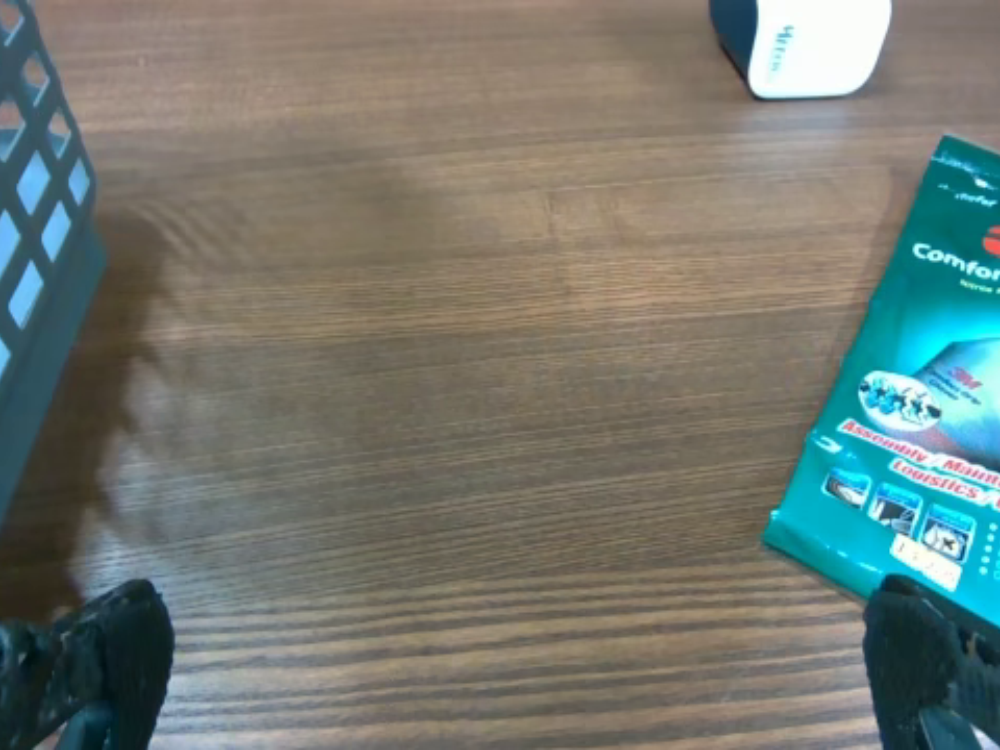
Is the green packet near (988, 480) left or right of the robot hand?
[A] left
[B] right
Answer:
B
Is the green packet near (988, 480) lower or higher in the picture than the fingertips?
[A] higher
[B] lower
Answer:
A
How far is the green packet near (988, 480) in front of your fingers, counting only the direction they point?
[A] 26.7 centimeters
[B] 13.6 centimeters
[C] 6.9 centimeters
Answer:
B
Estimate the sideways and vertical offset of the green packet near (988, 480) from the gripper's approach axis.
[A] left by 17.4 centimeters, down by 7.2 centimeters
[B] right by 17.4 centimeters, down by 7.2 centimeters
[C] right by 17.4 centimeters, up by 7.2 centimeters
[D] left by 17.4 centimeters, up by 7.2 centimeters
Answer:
B
